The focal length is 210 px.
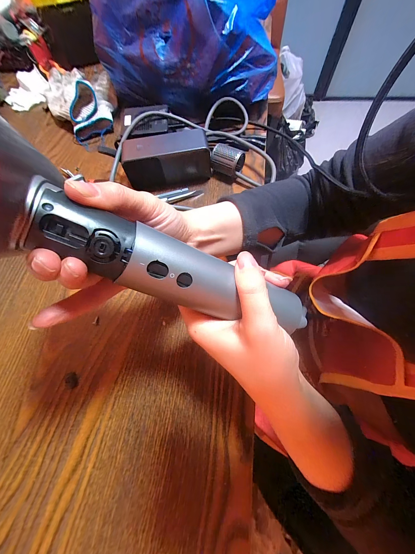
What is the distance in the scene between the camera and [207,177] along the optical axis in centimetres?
34.1

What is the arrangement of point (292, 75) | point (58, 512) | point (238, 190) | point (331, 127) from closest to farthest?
point (58, 512) → point (238, 190) → point (292, 75) → point (331, 127)

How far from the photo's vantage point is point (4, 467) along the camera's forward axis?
0.648 feet

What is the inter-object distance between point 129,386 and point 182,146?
317 mm

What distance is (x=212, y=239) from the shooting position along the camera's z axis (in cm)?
19.9

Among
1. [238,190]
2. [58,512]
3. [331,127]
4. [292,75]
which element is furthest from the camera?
[331,127]

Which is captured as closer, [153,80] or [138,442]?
[138,442]

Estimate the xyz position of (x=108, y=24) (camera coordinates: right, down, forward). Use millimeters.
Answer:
(-147, -377, 308)

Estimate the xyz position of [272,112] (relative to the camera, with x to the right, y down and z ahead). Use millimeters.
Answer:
(299, -754, 943)

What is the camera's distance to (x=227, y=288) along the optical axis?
0.14 m

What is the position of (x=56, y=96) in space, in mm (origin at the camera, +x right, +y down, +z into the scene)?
(-306, -366, 418)

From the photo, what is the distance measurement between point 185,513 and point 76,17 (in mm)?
799

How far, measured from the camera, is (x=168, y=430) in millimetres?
206

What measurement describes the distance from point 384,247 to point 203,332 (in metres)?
0.17

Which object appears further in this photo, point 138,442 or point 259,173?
point 259,173

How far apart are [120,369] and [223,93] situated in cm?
44.6

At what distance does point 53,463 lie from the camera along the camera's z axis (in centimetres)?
19.8

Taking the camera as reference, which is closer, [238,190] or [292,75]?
[238,190]

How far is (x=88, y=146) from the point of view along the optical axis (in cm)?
38.9

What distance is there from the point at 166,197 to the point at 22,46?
0.55m

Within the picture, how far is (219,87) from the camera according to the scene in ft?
1.11

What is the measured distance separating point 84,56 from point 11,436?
732 mm

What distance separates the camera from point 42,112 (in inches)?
17.16
